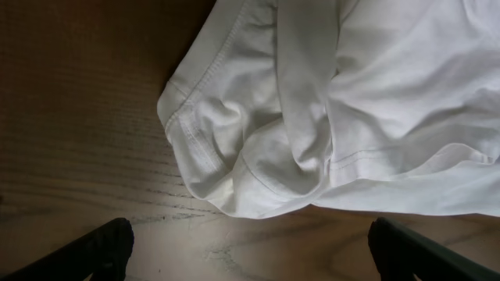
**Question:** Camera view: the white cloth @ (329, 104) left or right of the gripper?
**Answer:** Right, that's it.

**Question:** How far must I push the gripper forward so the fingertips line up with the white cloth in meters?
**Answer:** 0.098 meters ahead.

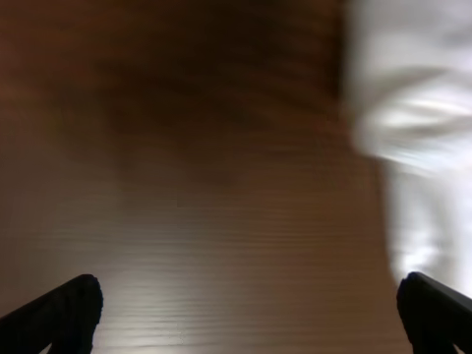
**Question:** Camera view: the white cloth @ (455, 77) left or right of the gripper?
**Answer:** Right, that's it.

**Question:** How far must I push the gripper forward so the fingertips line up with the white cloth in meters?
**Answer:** 0.175 meters ahead.

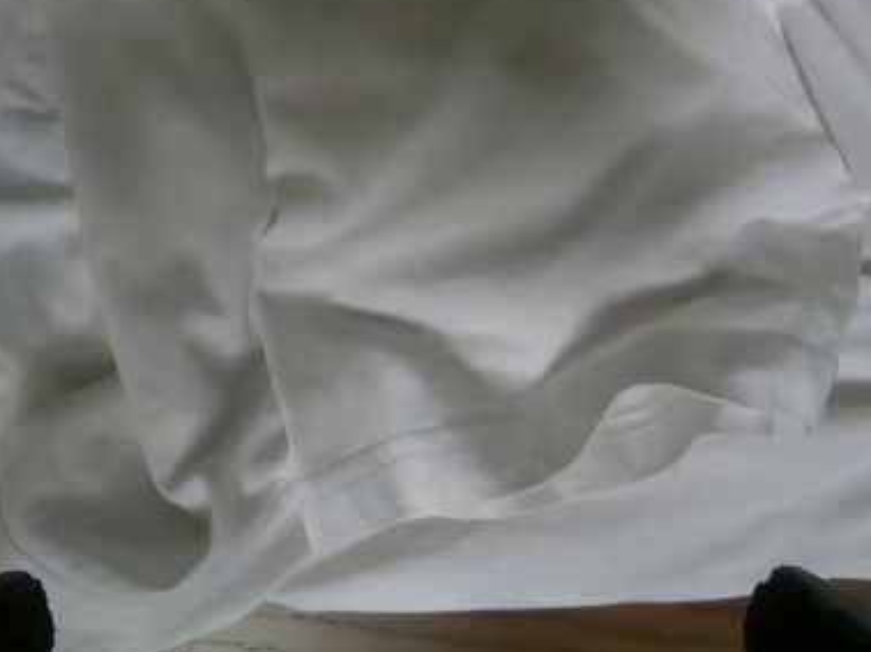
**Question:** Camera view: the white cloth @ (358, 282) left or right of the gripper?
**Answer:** Left, that's it.

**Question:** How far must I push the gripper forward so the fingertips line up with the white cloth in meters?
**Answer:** 0.117 meters ahead.

